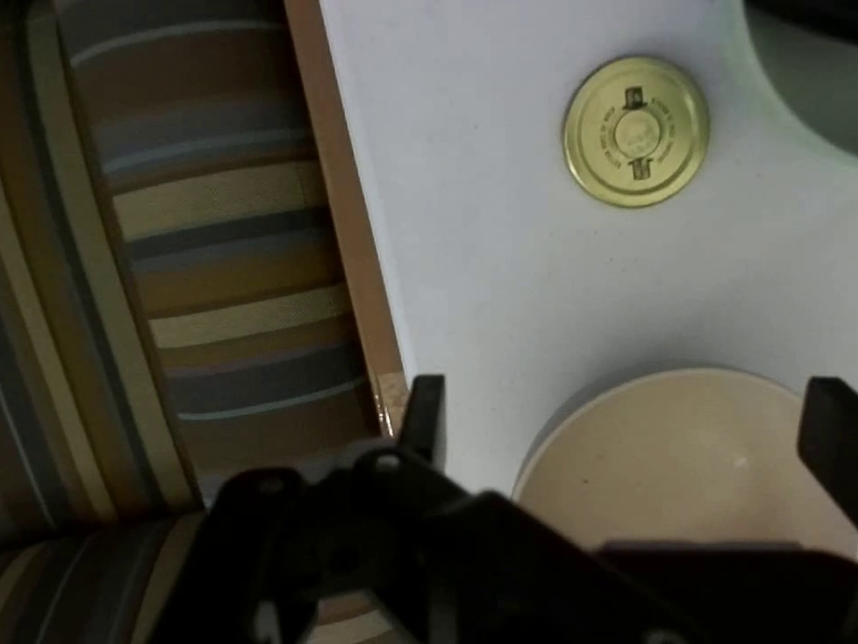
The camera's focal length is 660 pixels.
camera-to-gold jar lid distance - 0.297 m
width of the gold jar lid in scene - 0.066 m
